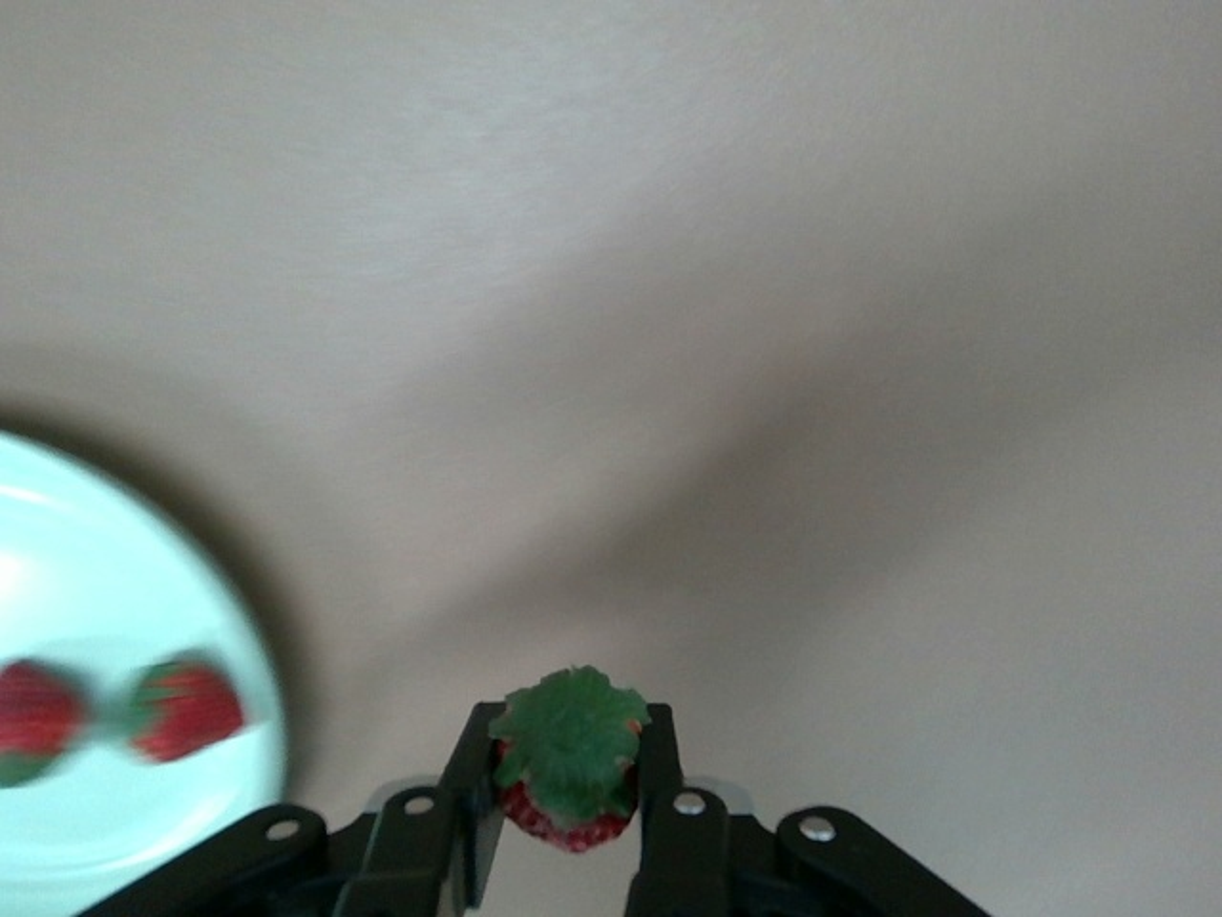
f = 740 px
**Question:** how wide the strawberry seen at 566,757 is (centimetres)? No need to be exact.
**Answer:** 3 cm

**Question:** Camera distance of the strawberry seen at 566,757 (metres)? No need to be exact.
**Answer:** 0.13 m

